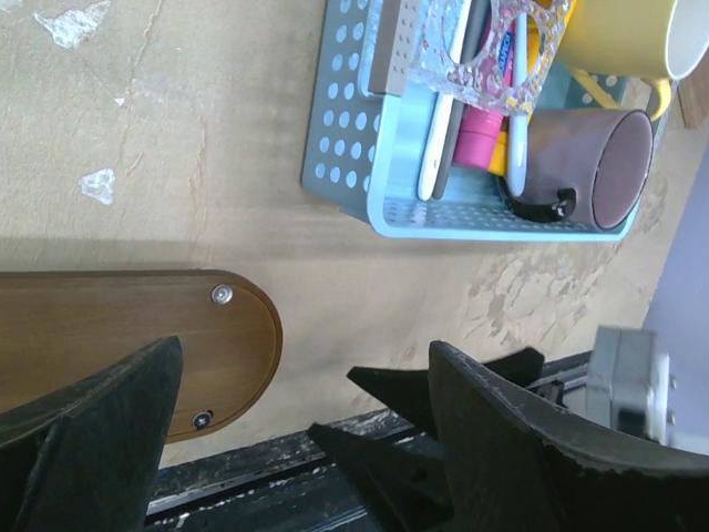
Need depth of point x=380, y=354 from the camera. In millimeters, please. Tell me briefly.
Point x=380, y=354 sits 395 mm from the camera.
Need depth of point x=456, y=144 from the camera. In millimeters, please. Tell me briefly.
Point x=456, y=144 sits 351 mm from the camera.
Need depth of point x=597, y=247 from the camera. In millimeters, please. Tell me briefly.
Point x=597, y=247 sits 575 mm from the camera.
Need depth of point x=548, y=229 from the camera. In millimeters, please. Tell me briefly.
Point x=548, y=229 sits 347 mm from the camera.
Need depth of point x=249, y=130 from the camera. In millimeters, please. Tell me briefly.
Point x=249, y=130 sits 266 mm from the camera.
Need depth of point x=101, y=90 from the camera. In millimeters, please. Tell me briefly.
Point x=101, y=90 sits 215 mm from the camera.
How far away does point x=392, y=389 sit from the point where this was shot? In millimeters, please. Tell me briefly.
In this image, the depth of point x=392, y=389 is roughly 306 mm.
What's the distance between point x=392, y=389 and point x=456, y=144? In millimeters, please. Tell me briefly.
distance from point x=392, y=389 to point x=456, y=144 is roughly 180 mm
